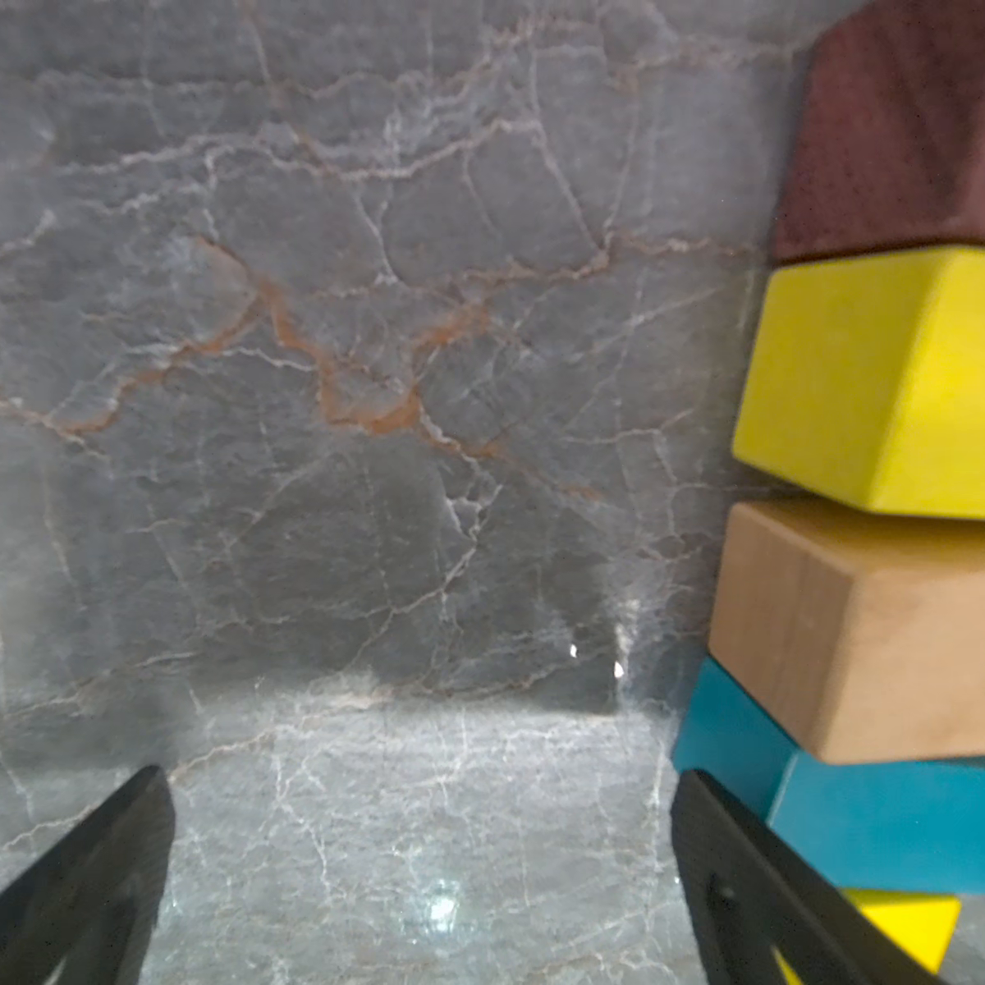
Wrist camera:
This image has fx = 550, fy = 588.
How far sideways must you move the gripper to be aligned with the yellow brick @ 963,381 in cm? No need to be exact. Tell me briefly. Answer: About 6 cm to the right.
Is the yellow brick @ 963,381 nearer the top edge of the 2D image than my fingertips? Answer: Yes.
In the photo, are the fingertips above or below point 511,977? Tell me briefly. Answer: The fingertips appear above point 511,977 in the photo.
